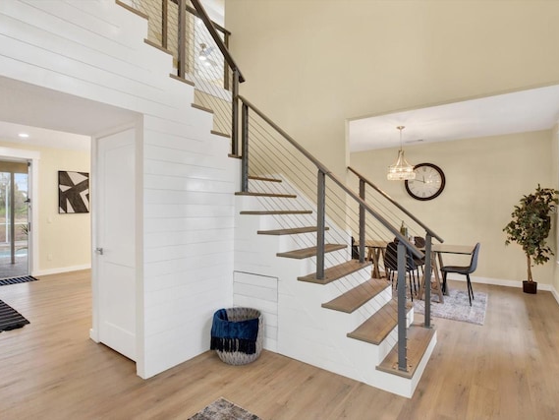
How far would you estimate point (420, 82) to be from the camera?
3169mm

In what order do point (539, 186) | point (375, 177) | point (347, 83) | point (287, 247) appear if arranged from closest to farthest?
point (287, 247), point (347, 83), point (539, 186), point (375, 177)

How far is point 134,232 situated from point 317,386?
1.93m

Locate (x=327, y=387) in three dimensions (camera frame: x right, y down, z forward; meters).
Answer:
(0.36, 1.32, 2.37)

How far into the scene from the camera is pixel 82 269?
6574 millimetres

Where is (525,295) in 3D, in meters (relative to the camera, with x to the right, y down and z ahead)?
(3.75, 1.31, 4.92)

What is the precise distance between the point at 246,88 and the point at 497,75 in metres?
2.95

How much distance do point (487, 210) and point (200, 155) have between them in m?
5.34

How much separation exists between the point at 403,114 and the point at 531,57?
1.70 meters

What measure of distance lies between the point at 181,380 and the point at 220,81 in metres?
4.28

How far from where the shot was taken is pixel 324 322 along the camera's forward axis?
261 centimetres

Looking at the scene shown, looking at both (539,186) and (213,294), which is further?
(539,186)

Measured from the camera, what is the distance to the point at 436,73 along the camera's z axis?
3.09 m

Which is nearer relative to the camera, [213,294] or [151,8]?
[213,294]

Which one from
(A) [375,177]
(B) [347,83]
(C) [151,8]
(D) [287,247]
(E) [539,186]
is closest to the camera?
(D) [287,247]

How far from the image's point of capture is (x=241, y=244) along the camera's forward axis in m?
3.13

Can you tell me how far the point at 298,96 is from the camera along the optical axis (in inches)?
158

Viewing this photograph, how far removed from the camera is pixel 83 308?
406 centimetres

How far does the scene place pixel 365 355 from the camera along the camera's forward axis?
2.42 meters

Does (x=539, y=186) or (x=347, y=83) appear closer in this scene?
(x=347, y=83)

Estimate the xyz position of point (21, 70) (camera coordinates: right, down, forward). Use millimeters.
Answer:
(-1458, -787, 1755)

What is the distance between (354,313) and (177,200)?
1.72 metres

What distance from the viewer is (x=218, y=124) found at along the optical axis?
4.66 meters
